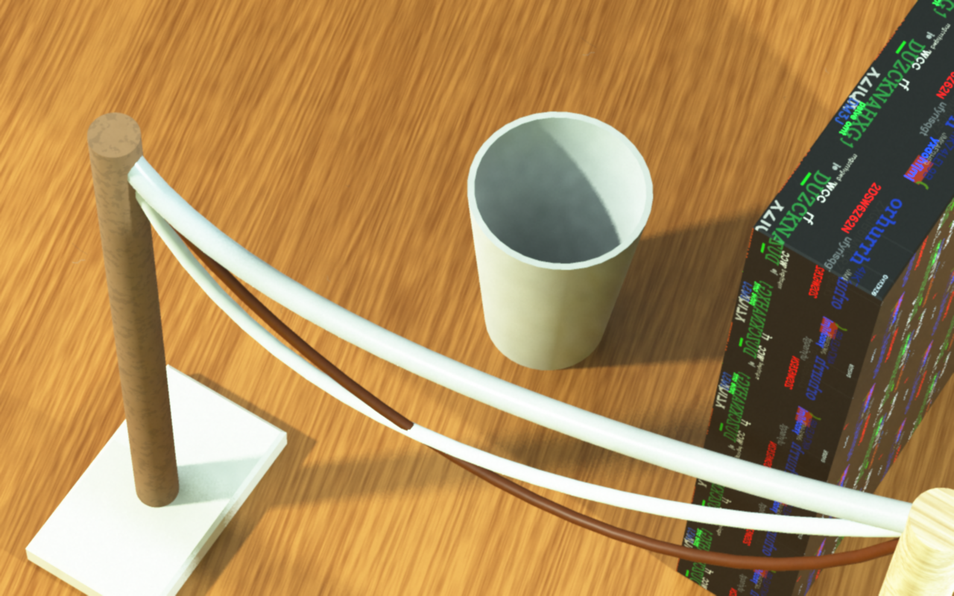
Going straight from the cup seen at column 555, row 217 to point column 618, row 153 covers 0.2 feet.
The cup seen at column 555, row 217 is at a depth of 4.6 feet.
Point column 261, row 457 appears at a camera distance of 4.5 feet.
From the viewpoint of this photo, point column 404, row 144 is 4.9 feet away.
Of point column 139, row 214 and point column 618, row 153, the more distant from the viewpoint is point column 618, row 153.
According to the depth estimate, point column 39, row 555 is 4.4 feet from the camera.
